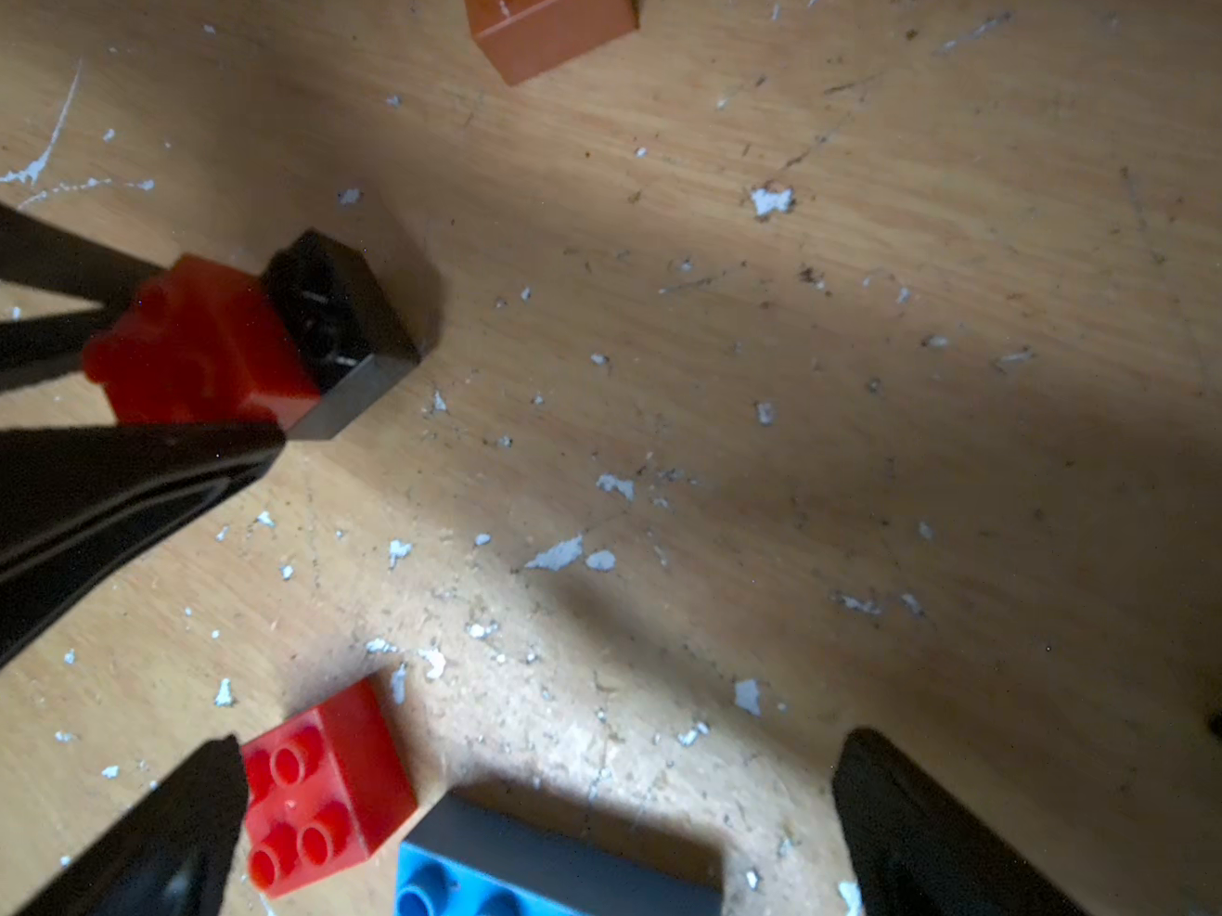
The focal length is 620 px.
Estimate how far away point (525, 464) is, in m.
0.142
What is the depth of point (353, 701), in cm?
14.8
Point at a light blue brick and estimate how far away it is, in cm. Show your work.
Position in the image: (516, 899)
Opposite edges: (397, 885), (699, 885)
Size in the image = 699 − 397 = 302 px
Real size ≈ 6.0 cm
Depth = focal length × real size ÷ size in the image = 620 × 6.0 ÷ 302 = 12.3 cm
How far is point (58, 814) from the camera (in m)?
0.197
